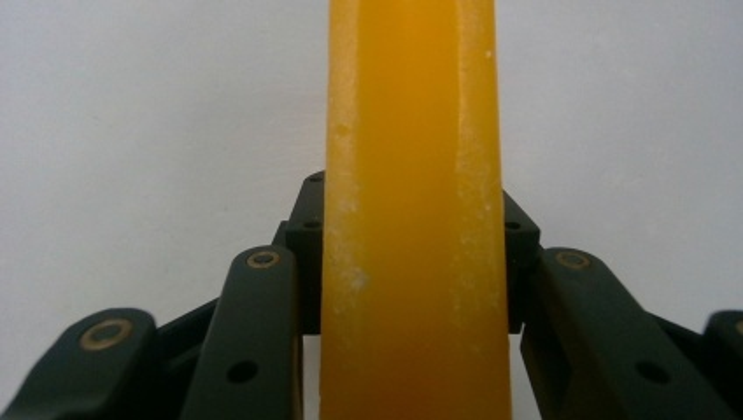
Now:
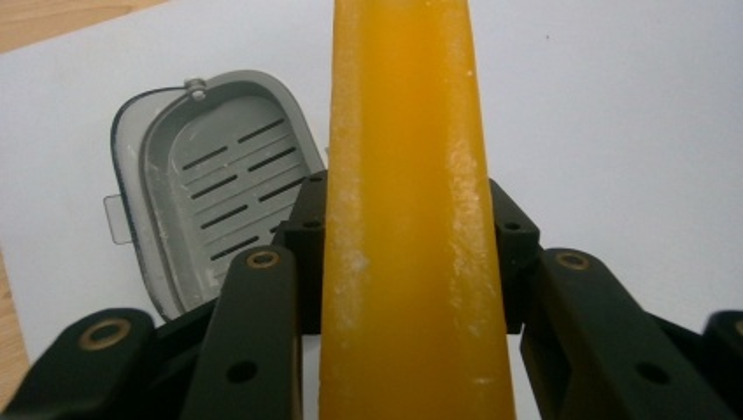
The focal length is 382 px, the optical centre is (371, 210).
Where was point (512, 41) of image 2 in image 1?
out of view
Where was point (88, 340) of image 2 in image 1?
on the gripper
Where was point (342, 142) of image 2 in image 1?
moved
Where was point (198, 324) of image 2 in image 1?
on the gripper
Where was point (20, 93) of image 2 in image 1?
out of view
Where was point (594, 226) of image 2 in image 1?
[209, 68]
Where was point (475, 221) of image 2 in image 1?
moved
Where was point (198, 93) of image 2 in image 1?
out of view
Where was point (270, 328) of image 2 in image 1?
on the gripper
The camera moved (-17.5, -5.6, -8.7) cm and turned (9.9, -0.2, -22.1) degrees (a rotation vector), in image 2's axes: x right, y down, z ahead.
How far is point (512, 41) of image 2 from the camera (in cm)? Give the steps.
In image 1: out of view, so can't triangulate
Depth by eye ≈ 26.5 cm
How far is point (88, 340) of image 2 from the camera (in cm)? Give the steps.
In image 1: it moves with the camera, so can't triangulate
Depth by eye ≈ 5.7 cm
